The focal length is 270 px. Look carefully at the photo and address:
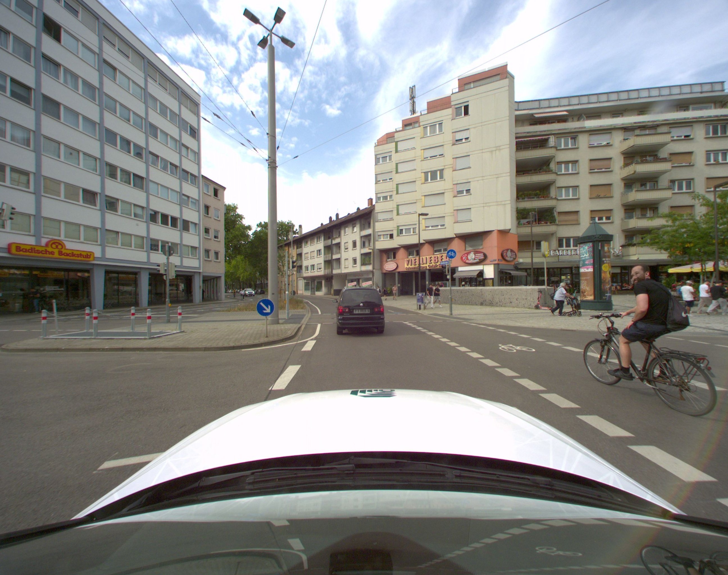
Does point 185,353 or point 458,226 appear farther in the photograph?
point 458,226

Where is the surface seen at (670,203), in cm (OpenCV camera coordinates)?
(3148, -852, 2849)

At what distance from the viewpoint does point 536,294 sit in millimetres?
17936

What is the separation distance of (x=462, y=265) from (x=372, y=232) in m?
15.7

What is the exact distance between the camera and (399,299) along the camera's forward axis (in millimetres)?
34232

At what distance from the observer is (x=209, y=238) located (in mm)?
35091

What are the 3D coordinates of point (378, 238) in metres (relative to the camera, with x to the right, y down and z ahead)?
(1.35, -6.80, 39.37)

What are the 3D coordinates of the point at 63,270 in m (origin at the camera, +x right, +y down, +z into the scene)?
(-25.04, -1.25, 22.27)

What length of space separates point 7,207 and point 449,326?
27341 millimetres

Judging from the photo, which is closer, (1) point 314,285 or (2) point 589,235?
(2) point 589,235

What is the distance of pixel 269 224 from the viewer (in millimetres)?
12780

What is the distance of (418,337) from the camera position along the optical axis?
352 inches

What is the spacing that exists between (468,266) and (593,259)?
1393cm

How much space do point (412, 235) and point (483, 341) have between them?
2815 cm

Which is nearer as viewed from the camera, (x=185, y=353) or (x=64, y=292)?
(x=185, y=353)

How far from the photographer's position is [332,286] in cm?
5086

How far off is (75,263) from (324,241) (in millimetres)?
36260

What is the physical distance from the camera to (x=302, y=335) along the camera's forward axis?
32.7ft

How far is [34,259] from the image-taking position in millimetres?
18183

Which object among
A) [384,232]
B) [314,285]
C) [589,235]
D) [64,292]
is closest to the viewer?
[589,235]

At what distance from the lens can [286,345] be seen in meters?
8.39

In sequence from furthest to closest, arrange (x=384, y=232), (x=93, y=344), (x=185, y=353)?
(x=384, y=232) → (x=93, y=344) → (x=185, y=353)

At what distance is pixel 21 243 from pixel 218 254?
19386 mm
